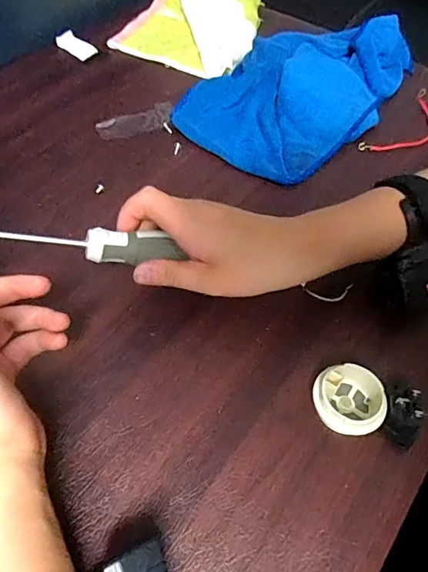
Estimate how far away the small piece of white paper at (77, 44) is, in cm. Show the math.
Edges: (57, 35), (90, 58)
True size ≈ 5.0 cm
Size in the image = √((90 − 57)² + (58 − 35)²) = 40 px
Focal length ≈ 450 px
Distance = focal length × true size / size in the image = 450 × 5.0 / 40 = 56.2 cm
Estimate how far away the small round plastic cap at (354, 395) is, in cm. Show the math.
Edges: (312, 399), (387, 399)
True size ≈ 5.0 cm
Size in the image = 387 − 312 = 75 px
Distance = focal length × true size / size in the image = 450 × 5.0 / 75 = 30.0 cm
